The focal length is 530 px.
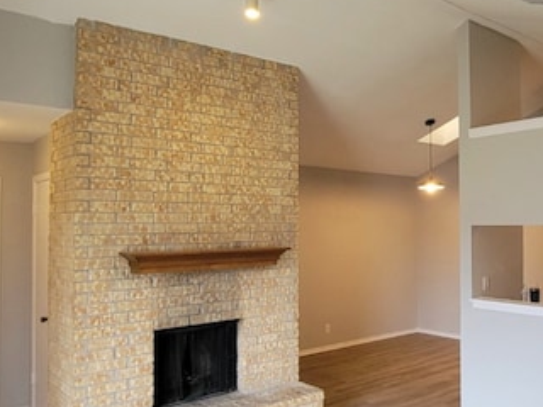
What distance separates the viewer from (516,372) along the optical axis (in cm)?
416

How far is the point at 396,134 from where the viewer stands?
673 centimetres

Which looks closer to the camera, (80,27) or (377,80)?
(80,27)

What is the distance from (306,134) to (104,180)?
115 inches

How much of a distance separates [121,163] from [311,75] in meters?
2.05

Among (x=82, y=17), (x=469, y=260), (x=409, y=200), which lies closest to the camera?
(x=82, y=17)

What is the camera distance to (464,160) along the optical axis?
15.5ft

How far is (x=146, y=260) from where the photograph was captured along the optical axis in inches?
141

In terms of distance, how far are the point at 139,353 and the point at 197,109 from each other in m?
1.89

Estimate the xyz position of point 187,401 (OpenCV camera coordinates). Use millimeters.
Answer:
(-661, 1570, 4062)

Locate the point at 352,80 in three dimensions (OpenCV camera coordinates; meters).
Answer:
(0.79, -1.18, 5.21)

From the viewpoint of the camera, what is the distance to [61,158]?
386cm

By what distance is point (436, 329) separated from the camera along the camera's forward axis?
8233 millimetres

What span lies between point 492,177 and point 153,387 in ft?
10.7

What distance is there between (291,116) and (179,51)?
1140mm

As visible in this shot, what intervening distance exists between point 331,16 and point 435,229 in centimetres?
499

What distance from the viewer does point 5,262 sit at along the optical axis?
4.84m

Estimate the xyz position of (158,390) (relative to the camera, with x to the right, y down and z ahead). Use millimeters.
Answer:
(-870, 1458, 3990)

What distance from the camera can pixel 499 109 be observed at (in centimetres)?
504

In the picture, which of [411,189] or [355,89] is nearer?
[355,89]

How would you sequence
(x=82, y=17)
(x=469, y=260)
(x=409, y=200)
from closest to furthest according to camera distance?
1. (x=82, y=17)
2. (x=469, y=260)
3. (x=409, y=200)

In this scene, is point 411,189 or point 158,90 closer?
point 158,90

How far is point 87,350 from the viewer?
356 cm
